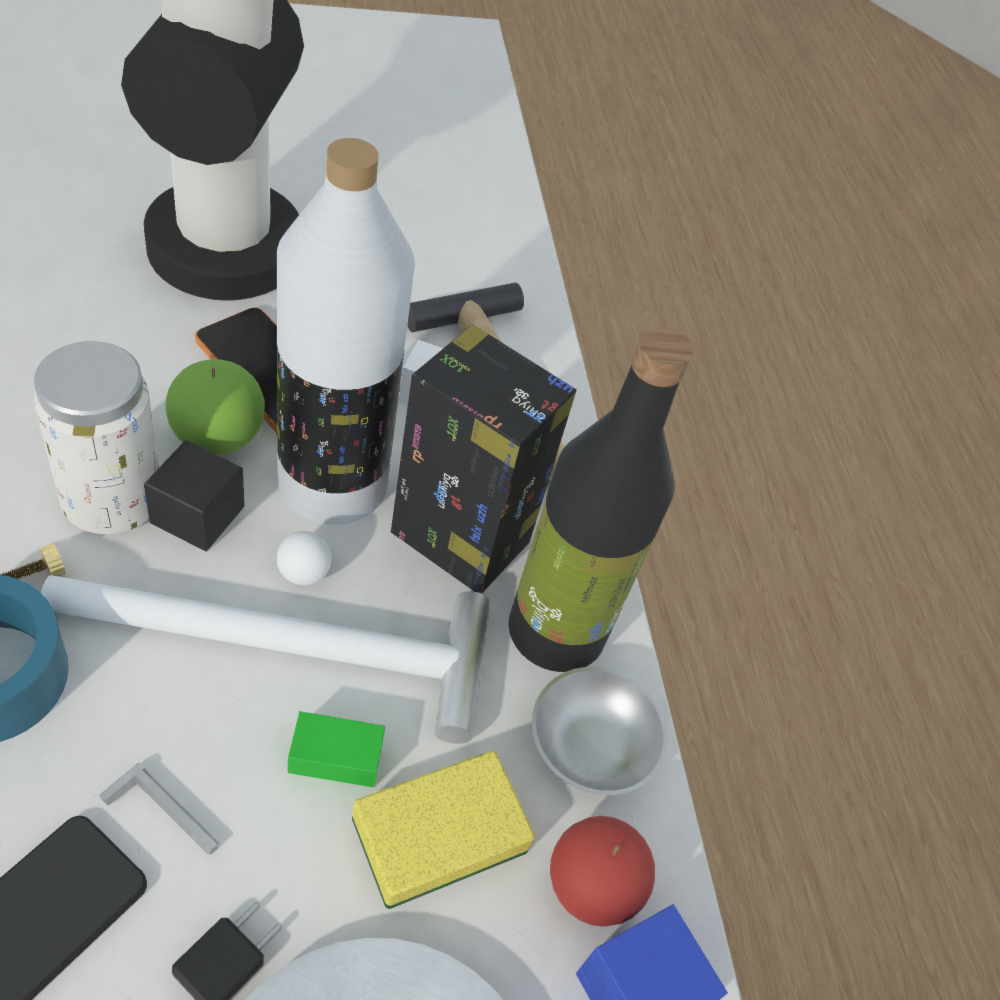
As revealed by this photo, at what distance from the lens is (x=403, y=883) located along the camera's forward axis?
67.4 centimetres

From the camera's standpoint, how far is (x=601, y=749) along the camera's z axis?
0.777m

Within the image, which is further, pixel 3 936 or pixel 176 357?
pixel 176 357

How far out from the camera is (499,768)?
2.395ft

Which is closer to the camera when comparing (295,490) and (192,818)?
(192,818)

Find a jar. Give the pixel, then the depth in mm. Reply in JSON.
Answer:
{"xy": [97, 434], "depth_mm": 733}

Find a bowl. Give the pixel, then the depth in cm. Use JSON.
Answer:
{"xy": [599, 731], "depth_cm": 78.6}

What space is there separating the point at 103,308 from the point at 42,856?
489mm

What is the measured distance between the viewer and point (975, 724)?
6.239ft

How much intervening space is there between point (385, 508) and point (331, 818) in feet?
0.847

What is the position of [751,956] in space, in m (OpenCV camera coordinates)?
(0.365, 0.663, 1.598)

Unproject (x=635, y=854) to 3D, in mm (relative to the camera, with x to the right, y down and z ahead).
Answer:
(83, 218, 677)

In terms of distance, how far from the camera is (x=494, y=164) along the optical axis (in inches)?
46.53

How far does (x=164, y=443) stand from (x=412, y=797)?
14.36 inches

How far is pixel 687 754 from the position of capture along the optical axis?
1780 millimetres

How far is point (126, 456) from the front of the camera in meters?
0.763

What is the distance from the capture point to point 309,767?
2.374 ft

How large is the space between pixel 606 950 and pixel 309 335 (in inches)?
16.43

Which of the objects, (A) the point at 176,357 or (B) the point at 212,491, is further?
(A) the point at 176,357
